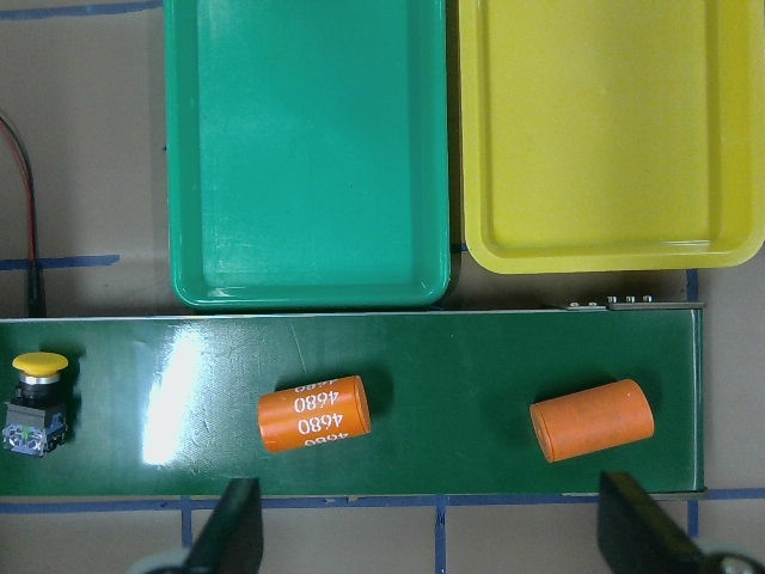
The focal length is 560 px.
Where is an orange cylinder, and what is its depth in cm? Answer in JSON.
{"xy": [610, 415], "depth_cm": 43.2}
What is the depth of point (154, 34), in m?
0.52
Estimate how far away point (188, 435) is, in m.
0.46
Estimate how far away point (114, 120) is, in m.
0.53
